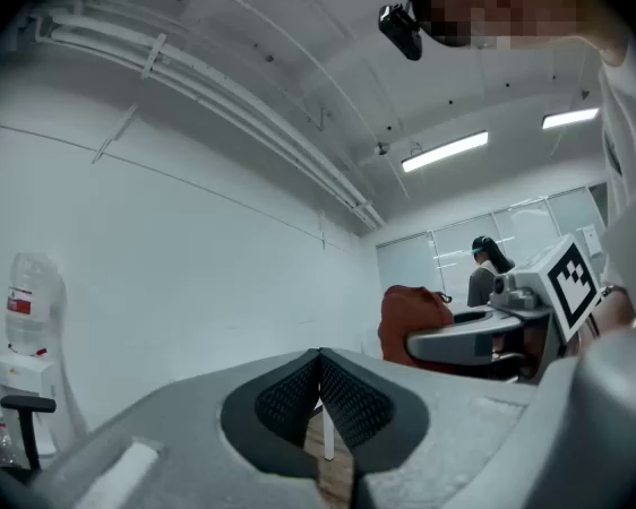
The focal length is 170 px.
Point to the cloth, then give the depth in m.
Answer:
[411,318], 0.139 m

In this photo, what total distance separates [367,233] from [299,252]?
2.084 meters

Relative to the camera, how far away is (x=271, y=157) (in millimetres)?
2125

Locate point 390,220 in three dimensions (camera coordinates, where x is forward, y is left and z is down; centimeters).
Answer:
(332.9, -149.7, -72.7)

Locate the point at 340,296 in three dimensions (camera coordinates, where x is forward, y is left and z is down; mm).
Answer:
(2406, -319, 616)

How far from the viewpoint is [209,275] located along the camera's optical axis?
3.801 feet

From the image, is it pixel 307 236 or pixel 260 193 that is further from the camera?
pixel 307 236

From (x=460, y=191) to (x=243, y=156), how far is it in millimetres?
3581

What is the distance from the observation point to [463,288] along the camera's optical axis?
221.0 cm

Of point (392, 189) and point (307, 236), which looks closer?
point (307, 236)

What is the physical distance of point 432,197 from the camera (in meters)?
2.874

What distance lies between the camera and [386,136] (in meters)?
2.522

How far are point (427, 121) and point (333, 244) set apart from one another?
2.599m

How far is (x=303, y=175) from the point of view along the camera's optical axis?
8.650 ft

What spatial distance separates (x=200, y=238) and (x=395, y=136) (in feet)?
10.252

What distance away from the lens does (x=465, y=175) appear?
99.38 inches

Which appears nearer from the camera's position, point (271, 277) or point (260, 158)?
point (271, 277)

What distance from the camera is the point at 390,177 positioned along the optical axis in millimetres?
3232

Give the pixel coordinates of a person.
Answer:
[486,269]
